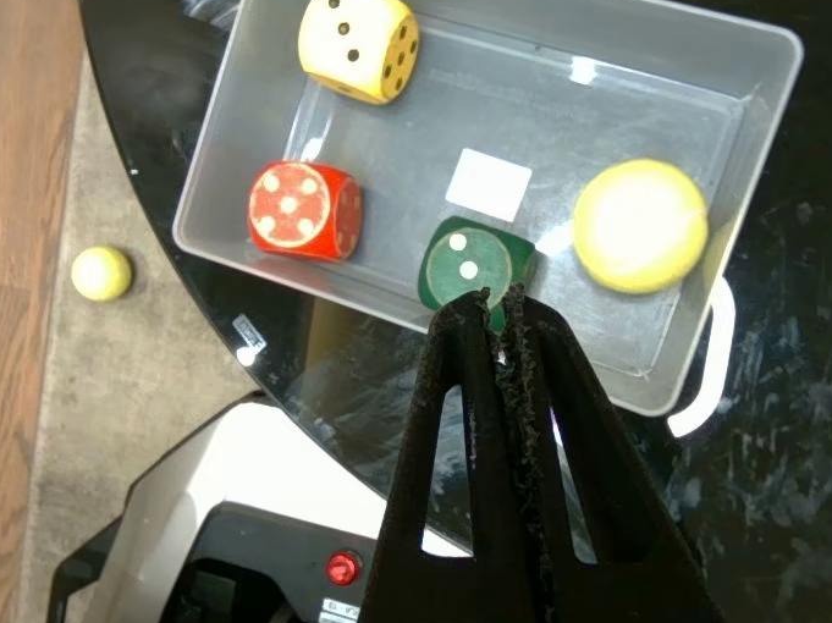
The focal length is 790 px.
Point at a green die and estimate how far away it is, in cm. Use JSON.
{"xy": [480, 257], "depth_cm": 38.9}
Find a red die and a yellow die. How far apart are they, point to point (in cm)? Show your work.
Red die: pixel (306, 196), depth ≈ 40.8 cm
Yellow die: pixel (361, 25), depth ≈ 39.6 cm
Difference across the image ≈ 8.9 cm
Depth difference = 40.8 − 39.6 = 1.2 cm
Distance = √(difference across the image² + depth difference²) = √(8.9² + 1.2²) = 9.0 cm
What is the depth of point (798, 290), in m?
0.404
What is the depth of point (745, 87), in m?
0.382
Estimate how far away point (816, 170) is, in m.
0.399
